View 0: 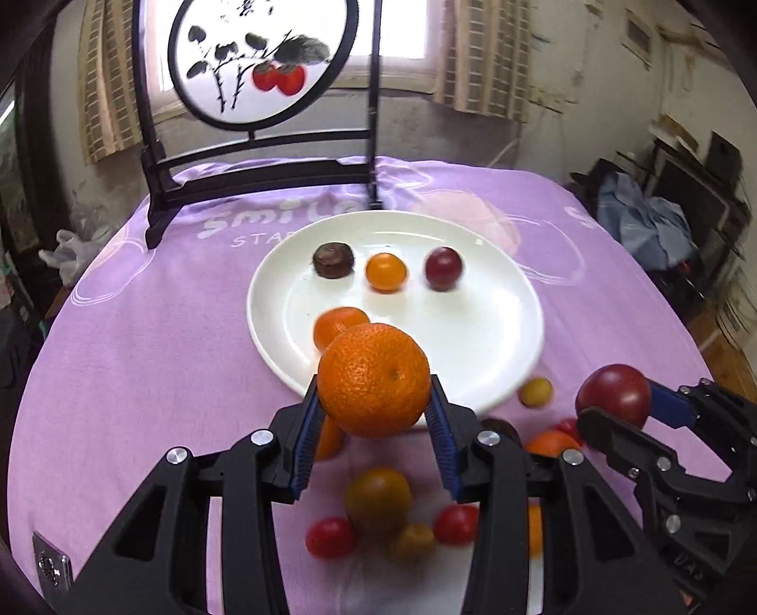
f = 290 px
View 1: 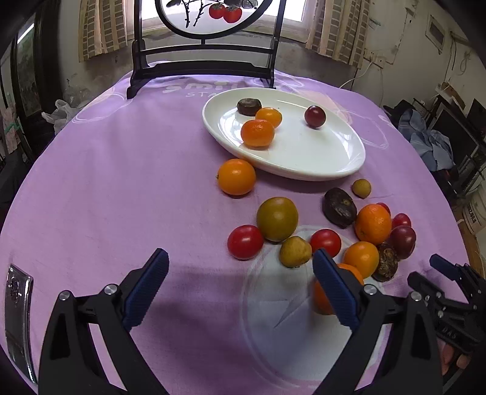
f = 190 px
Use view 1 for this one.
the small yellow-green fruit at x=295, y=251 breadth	3 centimeters
